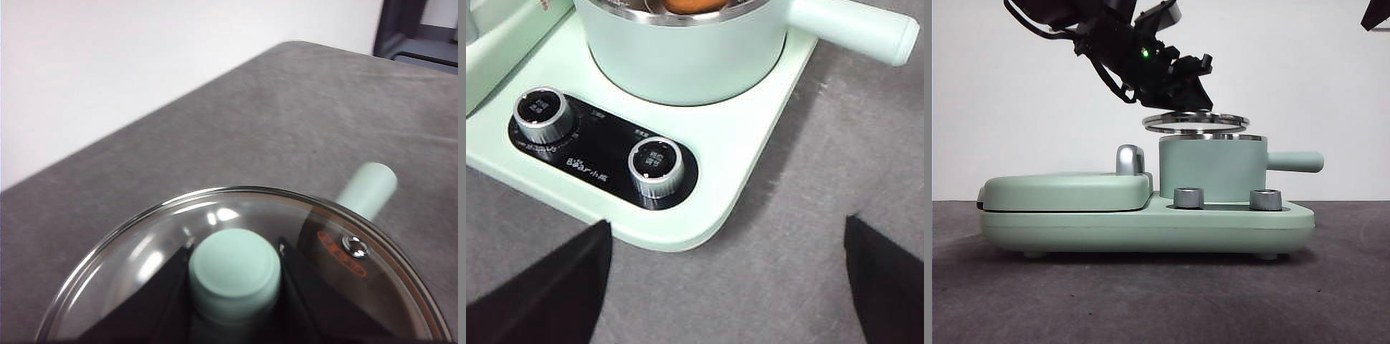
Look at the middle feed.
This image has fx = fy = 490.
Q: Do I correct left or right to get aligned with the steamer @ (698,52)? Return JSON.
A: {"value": "left"}
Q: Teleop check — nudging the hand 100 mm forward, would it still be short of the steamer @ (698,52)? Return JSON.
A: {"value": true}
